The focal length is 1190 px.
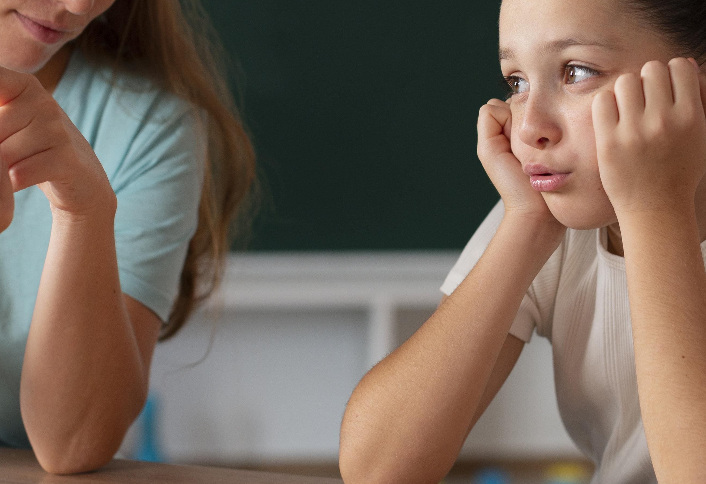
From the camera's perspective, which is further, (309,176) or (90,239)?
(309,176)

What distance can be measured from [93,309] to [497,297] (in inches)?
16.6

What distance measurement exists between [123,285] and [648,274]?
2.17 feet

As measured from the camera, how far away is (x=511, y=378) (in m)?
2.98

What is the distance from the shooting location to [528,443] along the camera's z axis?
119 inches

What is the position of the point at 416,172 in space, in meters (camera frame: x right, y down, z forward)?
(0.16, -0.17, 2.96)

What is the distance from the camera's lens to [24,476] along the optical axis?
116cm

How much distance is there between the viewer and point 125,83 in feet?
5.00

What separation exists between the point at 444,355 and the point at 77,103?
0.65 metres

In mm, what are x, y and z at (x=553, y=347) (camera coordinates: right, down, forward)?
(220, 115, 1323)

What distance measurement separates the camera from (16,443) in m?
1.48

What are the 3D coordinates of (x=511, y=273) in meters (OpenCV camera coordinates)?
(0.15, 0.03, 1.13)

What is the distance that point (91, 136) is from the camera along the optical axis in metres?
1.49

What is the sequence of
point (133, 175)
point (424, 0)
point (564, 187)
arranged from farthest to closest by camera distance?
point (424, 0)
point (133, 175)
point (564, 187)

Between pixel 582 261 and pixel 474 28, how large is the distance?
1727 mm

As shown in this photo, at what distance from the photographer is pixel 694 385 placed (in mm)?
965

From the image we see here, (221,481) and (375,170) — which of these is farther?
(375,170)

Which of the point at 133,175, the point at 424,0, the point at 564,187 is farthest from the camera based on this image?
the point at 424,0

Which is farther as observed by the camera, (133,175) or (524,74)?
(133,175)

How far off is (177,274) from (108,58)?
1.02ft

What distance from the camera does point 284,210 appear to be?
2.96 metres

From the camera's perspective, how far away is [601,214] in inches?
43.9

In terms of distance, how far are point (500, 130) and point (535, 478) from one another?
1940 mm
